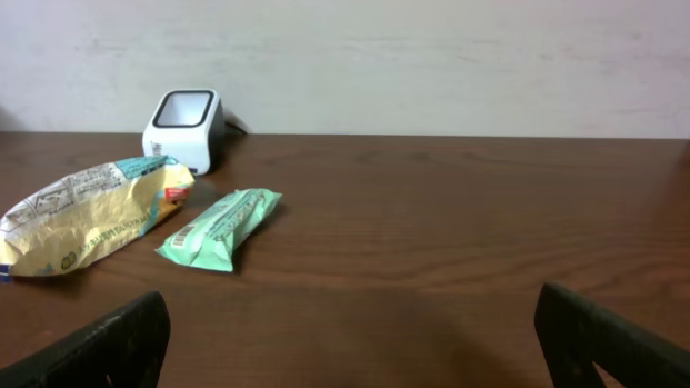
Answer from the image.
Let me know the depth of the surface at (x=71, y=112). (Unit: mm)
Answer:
609 mm.
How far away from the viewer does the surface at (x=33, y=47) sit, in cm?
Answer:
55.5 cm.
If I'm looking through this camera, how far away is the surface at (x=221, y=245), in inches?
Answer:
12.8 in.
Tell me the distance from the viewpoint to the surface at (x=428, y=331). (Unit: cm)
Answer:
27.9 cm.
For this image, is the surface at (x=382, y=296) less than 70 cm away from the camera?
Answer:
Yes.
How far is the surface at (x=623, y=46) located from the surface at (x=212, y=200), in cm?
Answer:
61.3 cm.
